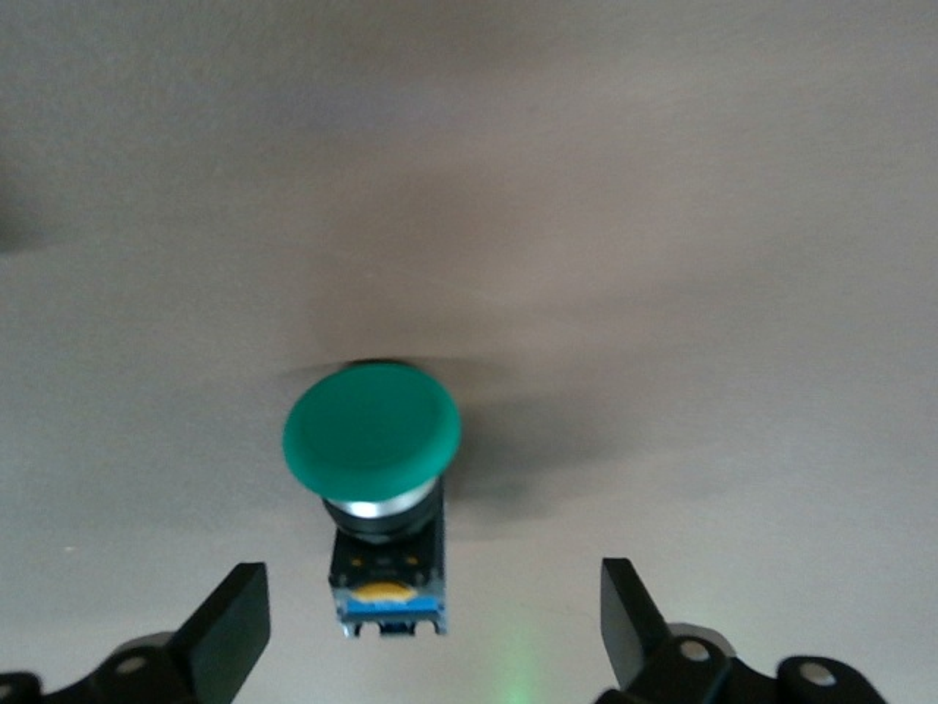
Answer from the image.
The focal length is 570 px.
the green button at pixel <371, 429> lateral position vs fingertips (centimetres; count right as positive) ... -1.2
